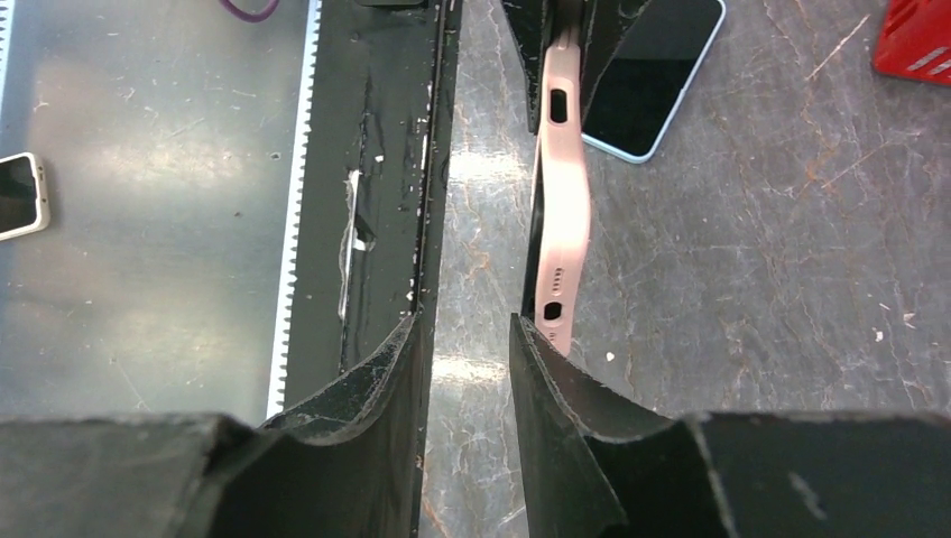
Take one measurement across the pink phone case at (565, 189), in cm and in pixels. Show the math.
Physical span ≈ 1.2 cm
Endpoints: (544, 189), (588, 189)
Apparent span = 588 - 544 = 44 px
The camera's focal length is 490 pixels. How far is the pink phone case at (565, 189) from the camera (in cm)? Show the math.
Depth = focal length × physical span / apparent span = 490 × 1.2 / 44 = 13.4 cm
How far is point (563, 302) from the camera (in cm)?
14.3
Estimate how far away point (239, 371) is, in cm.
44.9
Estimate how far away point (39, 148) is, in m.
0.49
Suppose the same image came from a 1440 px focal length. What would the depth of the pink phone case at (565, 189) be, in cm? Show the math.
Depth = focal length × physical span / apparent span = 1440 × 1.2 / 44 = 39.3 cm
